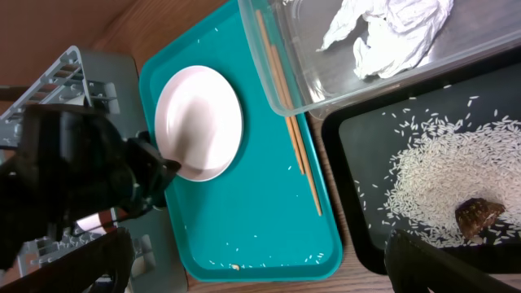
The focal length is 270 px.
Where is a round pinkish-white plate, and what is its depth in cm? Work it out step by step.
Position in the image: (198, 110)
Endpoints: (198, 66), (198, 181)
Size in the image = 181 − 66 = 115 px
True size ≈ 19.1 cm
Depth = focal length × true size ÷ size in the image = 270 × 19.1 ÷ 115 = 44.8 cm
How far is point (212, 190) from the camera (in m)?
0.449
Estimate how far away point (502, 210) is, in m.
0.249
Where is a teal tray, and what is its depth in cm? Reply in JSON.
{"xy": [248, 224], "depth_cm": 41.6}
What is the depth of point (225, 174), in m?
0.432
